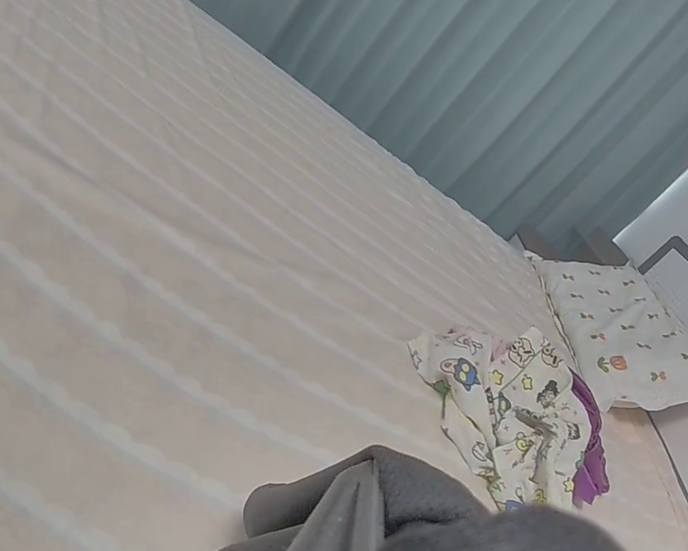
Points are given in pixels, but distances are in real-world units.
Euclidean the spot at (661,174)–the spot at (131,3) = 200.8 centimeters
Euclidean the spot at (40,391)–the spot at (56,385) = 1.4 centimeters
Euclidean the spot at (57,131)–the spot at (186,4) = 95.5 centimeters
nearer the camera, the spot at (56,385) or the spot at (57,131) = the spot at (56,385)
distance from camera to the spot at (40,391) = 28.3 centimeters
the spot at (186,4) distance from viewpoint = 115.2 centimeters
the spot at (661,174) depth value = 151.8 centimeters
